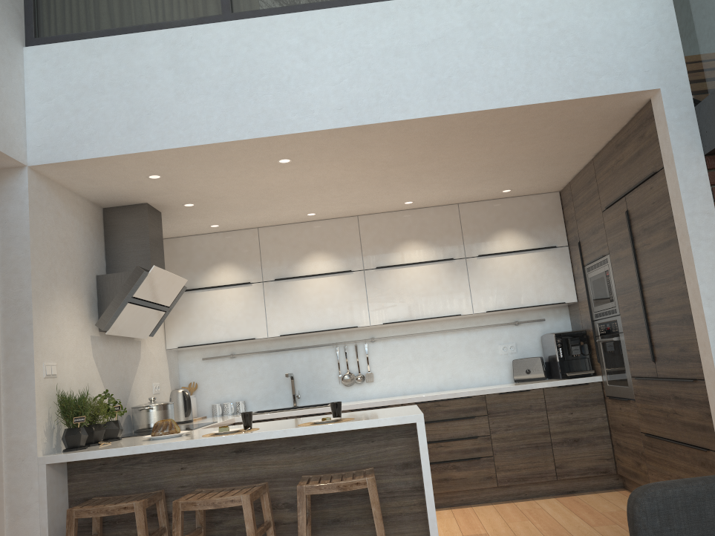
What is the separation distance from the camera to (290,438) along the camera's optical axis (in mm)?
3544

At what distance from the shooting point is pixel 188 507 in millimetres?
3051

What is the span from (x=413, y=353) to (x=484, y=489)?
50.4 inches

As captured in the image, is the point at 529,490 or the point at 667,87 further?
the point at 529,490

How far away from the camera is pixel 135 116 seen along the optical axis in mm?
3623

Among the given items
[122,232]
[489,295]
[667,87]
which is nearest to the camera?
[667,87]

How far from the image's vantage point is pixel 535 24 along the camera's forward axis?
3596 mm

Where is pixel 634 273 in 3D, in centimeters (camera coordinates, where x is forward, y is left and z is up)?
(416, -176, -4)

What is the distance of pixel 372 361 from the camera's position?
5741mm

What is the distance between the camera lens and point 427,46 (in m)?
3.61

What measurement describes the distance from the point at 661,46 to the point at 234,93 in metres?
2.33

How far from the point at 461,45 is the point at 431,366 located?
117 inches

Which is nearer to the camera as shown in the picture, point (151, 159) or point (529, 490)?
point (151, 159)

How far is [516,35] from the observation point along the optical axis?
359 centimetres

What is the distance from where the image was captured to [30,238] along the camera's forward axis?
3547 mm

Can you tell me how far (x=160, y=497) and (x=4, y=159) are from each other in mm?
1952

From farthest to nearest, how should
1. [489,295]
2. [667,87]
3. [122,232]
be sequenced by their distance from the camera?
[489,295], [122,232], [667,87]

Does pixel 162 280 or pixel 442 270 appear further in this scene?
pixel 442 270

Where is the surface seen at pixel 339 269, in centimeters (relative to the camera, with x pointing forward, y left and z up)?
(555, 15, -1)

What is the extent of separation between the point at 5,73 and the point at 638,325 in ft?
13.1

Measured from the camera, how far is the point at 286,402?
5.72 m

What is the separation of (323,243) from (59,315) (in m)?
2.35

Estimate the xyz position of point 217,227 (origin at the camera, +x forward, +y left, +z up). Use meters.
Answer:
(5.48, 1.17, 0.34)
